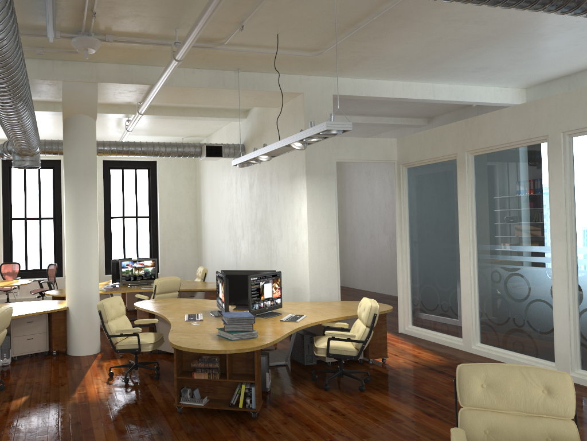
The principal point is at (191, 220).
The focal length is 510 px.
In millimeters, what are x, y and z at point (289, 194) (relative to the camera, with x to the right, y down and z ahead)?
(1746, -468, 9128)

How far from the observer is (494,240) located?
7.09 metres

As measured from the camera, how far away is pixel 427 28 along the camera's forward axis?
6628 millimetres

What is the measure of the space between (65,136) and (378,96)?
539cm

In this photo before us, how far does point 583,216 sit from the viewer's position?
5.88 meters

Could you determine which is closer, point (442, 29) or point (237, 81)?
point (442, 29)

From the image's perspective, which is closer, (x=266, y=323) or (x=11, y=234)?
(x=266, y=323)

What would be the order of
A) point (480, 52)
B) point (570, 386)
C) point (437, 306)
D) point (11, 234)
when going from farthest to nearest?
1. point (11, 234)
2. point (437, 306)
3. point (480, 52)
4. point (570, 386)

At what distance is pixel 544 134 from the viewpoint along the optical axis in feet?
20.5

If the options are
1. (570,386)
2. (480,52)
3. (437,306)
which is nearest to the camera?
(570,386)

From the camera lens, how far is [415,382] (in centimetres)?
610

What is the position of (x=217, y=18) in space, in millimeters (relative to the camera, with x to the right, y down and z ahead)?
(310, -2446, 6153)

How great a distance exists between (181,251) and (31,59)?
27.9 ft

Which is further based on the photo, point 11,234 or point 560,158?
point 11,234

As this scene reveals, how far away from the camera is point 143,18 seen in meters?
6.12

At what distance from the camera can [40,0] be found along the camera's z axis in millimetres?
5592

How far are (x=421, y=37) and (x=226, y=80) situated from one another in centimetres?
288

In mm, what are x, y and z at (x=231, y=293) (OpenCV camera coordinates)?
(564, 1040, 7292)

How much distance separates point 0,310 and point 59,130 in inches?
300

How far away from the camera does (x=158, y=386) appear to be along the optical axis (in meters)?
6.18

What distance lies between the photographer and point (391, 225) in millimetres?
13712

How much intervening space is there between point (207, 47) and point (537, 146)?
4.45 meters

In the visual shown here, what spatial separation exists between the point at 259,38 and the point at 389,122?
6432 millimetres
